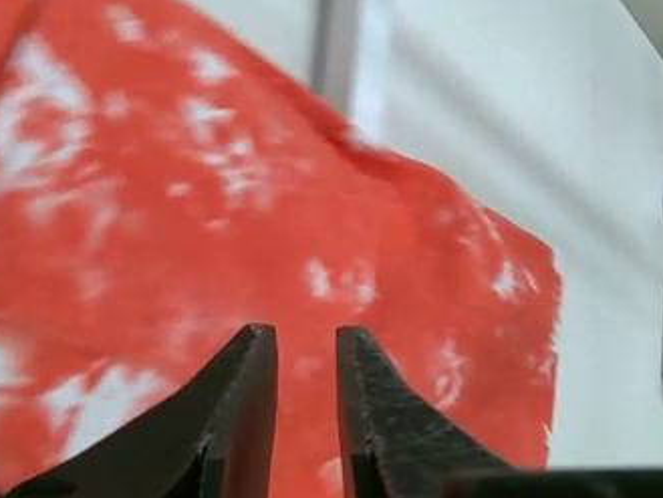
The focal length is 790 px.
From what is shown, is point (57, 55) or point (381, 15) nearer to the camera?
point (57, 55)

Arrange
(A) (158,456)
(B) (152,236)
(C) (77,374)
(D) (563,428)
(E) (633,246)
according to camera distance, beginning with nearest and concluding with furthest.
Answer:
(A) (158,456) < (C) (77,374) < (B) (152,236) < (D) (563,428) < (E) (633,246)

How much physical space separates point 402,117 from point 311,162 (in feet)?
0.441

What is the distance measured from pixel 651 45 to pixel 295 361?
740mm

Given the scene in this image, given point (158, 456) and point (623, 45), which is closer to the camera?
point (158, 456)

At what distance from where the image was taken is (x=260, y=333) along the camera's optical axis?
13.9cm

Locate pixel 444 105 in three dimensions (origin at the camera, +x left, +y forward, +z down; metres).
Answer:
(-0.066, 0.465, -0.084)

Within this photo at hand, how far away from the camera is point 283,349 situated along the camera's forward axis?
27.5 cm

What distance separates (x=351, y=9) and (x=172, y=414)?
312 millimetres

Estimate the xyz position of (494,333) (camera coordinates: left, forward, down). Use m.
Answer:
(-0.079, 0.383, 0.041)

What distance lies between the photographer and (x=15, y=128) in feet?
0.705

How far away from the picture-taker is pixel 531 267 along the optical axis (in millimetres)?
425

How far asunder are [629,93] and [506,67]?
248 mm

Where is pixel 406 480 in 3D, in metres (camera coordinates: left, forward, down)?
(-0.007, 0.075, 0.022)

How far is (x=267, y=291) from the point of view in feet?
0.895

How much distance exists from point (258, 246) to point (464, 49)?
275mm

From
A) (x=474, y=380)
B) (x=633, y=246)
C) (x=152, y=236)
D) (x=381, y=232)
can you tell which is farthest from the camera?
(x=633, y=246)

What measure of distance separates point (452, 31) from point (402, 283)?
0.215m

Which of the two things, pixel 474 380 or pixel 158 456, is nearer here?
pixel 158 456

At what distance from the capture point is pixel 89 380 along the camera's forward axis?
21.9 cm

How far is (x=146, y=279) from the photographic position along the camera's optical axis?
9.33 inches

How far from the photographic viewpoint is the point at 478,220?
38.2 cm

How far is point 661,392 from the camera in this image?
0.701m
